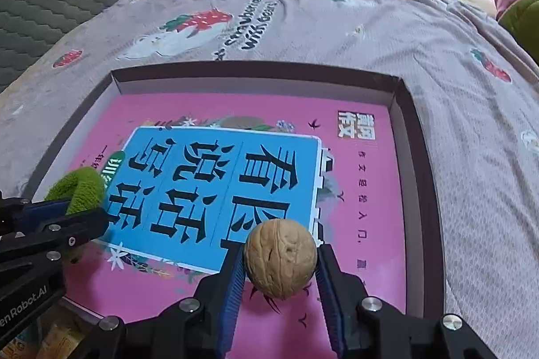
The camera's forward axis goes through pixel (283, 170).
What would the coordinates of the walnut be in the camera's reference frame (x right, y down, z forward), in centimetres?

-0.1, 3.0, 10.0

